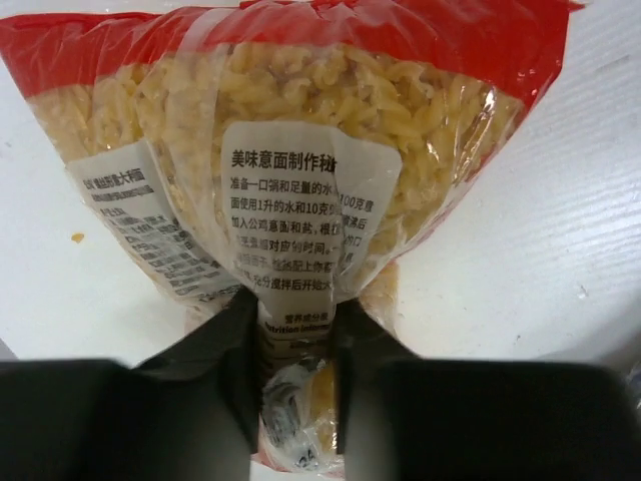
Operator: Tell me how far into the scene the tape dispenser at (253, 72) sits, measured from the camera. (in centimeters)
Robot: Tape dispenser not visible.
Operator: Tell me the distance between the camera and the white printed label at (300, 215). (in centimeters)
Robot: 9.0
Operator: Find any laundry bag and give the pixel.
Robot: Not visible.
